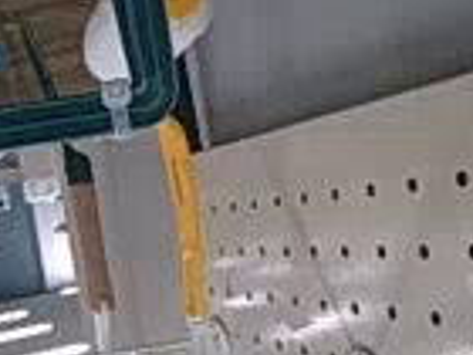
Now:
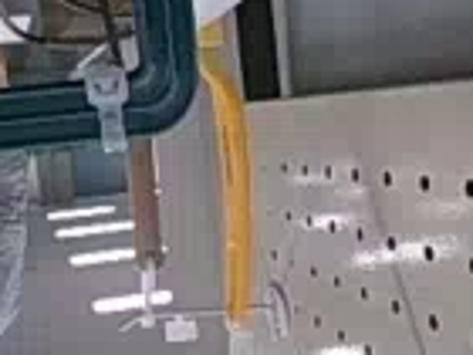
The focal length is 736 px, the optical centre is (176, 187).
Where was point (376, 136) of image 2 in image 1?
[291, 165]
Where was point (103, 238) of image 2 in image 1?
[18, 343]
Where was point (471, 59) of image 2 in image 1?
[358, 95]
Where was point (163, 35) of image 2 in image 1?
[153, 55]
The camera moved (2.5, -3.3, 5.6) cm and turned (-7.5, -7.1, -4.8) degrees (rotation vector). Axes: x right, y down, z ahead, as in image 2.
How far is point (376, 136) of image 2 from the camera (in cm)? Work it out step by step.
In image 1: (291, 165)
Lens distortion: small
Without the rotation = (291, 165) rotated by (7.5, 7.1, 4.8) degrees = (394, 80)
Shift in y = 80 − 136 = -56 px
Pixels from centre = 80 − 187 = -107 px
Depth = (focal length × move down − pixels from centre × move ahead) ÷ shift = (736 × (-3.3) − (-107) × 5.6) ÷ (-56) = (-2428.8 − (-599.2)) ÷ (-56) = -1829.6 ÷ (-56) = 32.7 cm
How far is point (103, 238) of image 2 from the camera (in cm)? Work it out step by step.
In image 1: (18, 343)
Lens distortion: small
Without the rotation = (18, 343) rotated by (7.5, 7.1, 4.8) degrees = (105, 233)
Shift in y = 233 − 238 = -5 px, too small to triangulate
Depth by eye ≈ 373.8 cm
